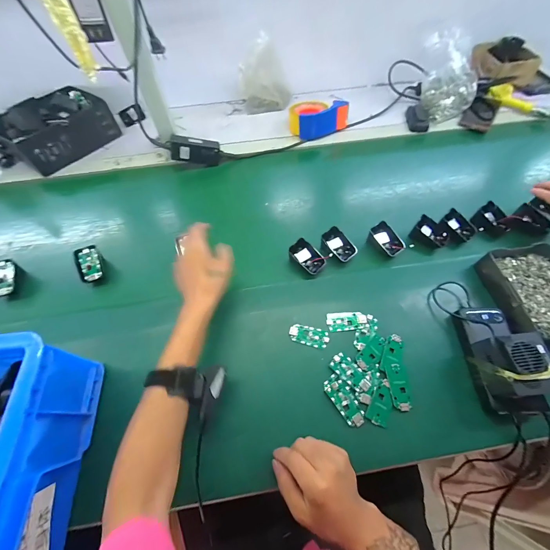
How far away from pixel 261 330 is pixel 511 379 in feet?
1.139

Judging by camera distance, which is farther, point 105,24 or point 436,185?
point 436,185

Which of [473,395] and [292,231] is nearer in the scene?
[473,395]

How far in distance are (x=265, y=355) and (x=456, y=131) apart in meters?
0.823

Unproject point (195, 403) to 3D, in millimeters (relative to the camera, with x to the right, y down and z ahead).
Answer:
(-106, 172, 354)

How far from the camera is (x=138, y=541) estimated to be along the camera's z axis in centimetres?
22.3

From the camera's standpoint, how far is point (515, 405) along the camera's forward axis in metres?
0.366

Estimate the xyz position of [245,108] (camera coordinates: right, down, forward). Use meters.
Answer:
(-0.093, -0.523, 0.830)

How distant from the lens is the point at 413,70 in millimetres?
839

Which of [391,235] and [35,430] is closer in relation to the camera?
[35,430]

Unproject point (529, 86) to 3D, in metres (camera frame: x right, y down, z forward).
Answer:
(0.761, -0.563, 0.791)

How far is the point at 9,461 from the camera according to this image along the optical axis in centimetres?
25.8

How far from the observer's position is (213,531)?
1.453ft

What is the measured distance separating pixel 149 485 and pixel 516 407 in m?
0.472

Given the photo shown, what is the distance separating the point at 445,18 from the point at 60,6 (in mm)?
1341

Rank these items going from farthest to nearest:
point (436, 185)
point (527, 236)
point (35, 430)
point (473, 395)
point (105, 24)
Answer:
point (436, 185) → point (527, 236) → point (105, 24) → point (473, 395) → point (35, 430)

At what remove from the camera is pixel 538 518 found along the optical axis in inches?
23.23

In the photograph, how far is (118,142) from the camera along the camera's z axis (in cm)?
75.5

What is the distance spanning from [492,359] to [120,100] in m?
1.052

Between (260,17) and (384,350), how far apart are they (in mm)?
1522

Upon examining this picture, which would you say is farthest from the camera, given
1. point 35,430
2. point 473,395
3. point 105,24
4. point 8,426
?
point 105,24

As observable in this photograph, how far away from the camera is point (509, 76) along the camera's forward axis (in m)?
0.778

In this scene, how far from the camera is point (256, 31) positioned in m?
1.237
